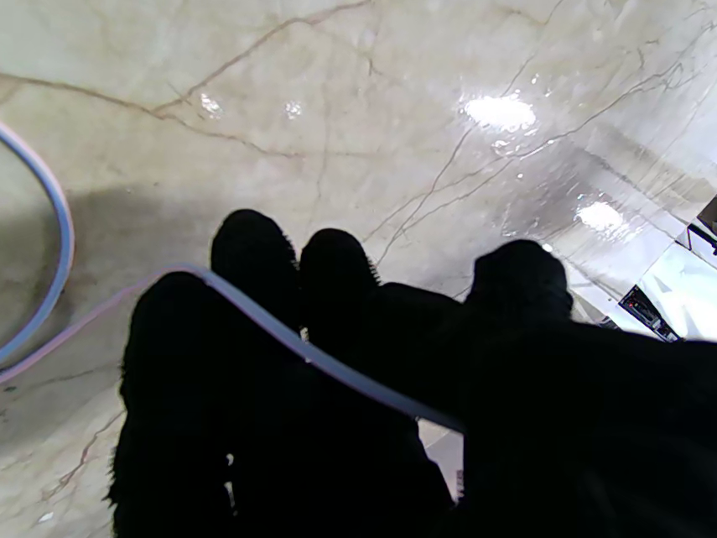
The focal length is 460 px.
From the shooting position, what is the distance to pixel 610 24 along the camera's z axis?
200 mm

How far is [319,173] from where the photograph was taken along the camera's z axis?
0.154m

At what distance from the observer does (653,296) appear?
3.780m

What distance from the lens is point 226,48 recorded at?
0.110 m

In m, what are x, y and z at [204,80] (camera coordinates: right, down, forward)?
(-0.036, -0.044, 0.111)

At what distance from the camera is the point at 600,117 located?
25.8 cm

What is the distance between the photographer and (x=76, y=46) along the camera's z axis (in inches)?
3.66

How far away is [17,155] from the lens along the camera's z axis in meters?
0.099

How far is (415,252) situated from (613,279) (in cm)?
54.2

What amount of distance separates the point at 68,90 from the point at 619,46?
23.1 cm

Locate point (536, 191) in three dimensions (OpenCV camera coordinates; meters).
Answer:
(0.109, -0.047, 0.273)

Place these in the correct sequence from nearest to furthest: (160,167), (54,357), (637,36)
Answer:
(160,167)
(54,357)
(637,36)

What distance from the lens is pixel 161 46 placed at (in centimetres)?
10.1

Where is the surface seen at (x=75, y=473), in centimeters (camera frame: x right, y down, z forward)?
(-11.0, 8.0, 18.3)

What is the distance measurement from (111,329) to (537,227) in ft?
0.878

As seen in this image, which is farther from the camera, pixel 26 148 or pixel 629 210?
pixel 629 210

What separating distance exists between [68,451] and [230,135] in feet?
0.440

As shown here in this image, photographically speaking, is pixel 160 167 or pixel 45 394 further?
pixel 45 394

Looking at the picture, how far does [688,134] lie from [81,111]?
0.466 meters

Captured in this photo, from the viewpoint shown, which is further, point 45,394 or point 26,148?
point 45,394

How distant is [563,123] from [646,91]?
3.39 inches

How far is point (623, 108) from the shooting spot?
0.882ft

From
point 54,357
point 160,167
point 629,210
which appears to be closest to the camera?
point 160,167
